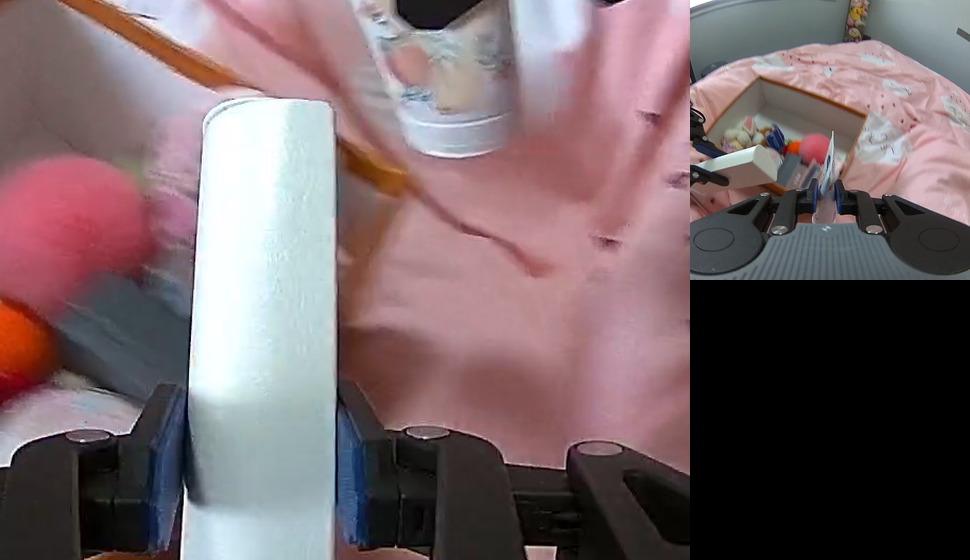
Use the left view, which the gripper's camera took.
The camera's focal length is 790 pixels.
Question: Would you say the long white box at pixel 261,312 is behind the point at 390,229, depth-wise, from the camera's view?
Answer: Nope

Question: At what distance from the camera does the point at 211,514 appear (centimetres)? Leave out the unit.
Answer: 13.2

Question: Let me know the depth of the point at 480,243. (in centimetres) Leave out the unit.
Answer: 40.7

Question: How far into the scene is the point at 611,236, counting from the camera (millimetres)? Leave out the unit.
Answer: 391

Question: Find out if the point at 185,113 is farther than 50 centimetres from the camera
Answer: Nope

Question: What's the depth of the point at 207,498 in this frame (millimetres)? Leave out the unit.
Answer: 132

